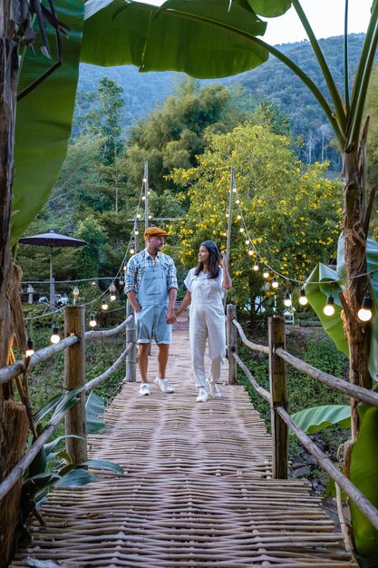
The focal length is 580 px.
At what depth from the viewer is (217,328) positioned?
4.79 m

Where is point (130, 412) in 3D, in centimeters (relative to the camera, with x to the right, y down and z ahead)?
(-44, 96, 438)

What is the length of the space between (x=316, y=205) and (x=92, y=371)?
6.03m

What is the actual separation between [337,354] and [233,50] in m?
10.4

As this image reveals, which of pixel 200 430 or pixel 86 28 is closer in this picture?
pixel 86 28

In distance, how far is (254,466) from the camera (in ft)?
9.86

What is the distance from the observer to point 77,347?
2.93 metres

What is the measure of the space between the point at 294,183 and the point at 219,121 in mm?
9337

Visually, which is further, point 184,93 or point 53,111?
point 184,93

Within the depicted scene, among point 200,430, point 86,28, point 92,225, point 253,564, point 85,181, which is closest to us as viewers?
point 253,564

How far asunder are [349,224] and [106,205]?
64.2 feet

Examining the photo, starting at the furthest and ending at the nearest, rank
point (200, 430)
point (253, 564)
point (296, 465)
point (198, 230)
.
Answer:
point (198, 230)
point (296, 465)
point (200, 430)
point (253, 564)

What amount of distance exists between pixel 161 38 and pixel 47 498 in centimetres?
245

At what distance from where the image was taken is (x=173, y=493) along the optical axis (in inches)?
96.8

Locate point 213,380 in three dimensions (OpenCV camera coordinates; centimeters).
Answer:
(21, 84, 505)

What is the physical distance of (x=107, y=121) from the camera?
27484mm

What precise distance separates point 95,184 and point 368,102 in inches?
389

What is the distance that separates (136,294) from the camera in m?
5.12

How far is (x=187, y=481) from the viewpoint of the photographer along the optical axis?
2.65m

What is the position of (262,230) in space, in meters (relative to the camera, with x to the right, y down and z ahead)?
(1.59, -1.15, 12.60)

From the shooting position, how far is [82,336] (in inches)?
118

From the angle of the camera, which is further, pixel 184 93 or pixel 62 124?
pixel 184 93

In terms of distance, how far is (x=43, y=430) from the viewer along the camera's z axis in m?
2.21
